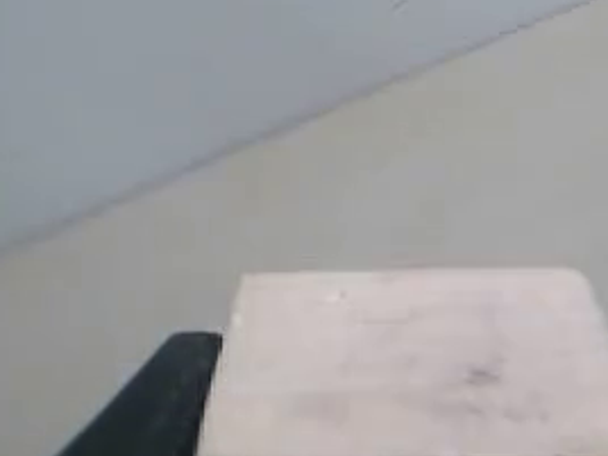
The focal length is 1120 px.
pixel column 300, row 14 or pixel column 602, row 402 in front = Pixel column 602, row 402
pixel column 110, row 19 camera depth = 512 millimetres
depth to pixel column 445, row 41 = 528 millimetres
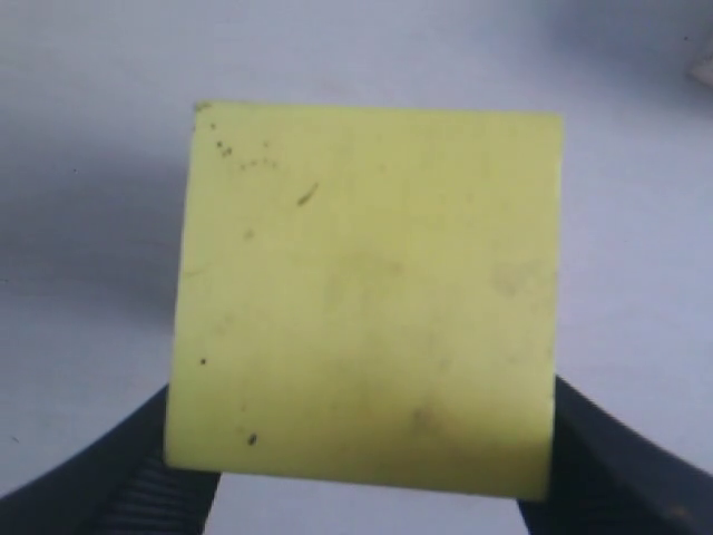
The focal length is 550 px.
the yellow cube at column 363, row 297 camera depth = 83 millimetres
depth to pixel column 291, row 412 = 82 millimetres
